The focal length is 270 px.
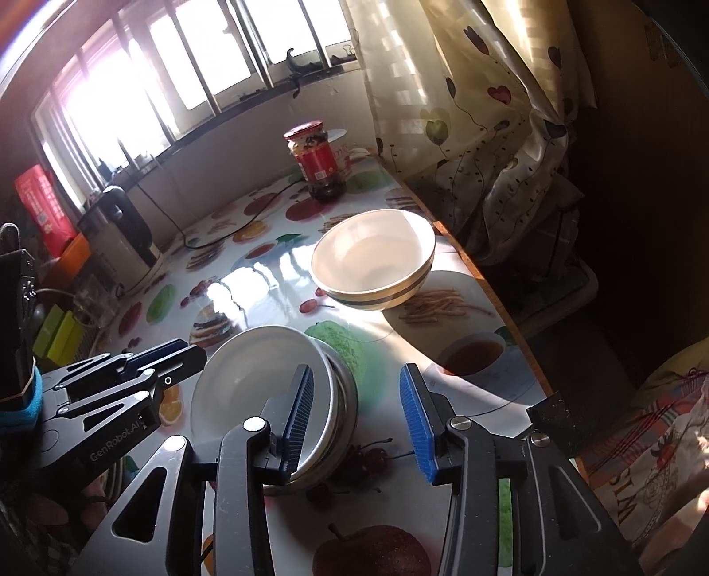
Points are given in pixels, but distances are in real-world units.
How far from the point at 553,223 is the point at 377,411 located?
594mm

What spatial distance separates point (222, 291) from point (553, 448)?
0.404 metres

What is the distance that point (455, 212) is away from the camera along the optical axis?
1.615 ft

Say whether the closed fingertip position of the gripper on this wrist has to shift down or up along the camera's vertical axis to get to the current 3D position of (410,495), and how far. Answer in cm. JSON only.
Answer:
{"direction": "down", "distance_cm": 9.7}

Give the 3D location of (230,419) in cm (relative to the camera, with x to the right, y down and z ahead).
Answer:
(-8.7, 8.4, 16.5)

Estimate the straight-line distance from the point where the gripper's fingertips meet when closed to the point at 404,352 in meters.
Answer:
0.104

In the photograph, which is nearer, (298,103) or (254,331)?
(254,331)

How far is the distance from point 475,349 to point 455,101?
0.470m

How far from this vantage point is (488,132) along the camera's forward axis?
1.305 ft

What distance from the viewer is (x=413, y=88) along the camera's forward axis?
1.213ft

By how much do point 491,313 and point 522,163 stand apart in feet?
1.140

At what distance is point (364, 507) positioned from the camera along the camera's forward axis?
0.492 feet

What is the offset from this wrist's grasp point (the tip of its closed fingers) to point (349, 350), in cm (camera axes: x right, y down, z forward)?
(-0.5, 0.9, 11.1)

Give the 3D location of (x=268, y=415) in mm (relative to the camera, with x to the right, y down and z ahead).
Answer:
(-30, 40, 86)

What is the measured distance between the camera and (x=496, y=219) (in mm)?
450

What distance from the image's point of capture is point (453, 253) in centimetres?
27.7

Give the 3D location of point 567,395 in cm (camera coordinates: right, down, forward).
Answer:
(50.9, 22.6, 47.0)

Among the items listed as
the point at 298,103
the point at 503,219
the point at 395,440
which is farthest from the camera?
the point at 298,103

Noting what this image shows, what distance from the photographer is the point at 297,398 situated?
9.7 cm

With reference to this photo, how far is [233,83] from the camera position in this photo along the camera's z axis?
0.471 m

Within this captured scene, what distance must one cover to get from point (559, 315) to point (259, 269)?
2.204 feet

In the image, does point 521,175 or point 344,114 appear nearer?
point 521,175

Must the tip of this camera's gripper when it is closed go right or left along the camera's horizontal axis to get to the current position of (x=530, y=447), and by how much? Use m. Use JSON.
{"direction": "right", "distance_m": 0.053}

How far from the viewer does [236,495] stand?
0.159 feet

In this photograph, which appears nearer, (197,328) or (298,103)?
(197,328)

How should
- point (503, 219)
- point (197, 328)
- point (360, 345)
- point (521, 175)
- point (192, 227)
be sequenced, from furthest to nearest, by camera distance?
point (192, 227), point (503, 219), point (521, 175), point (197, 328), point (360, 345)

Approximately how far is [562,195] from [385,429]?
2.402 ft
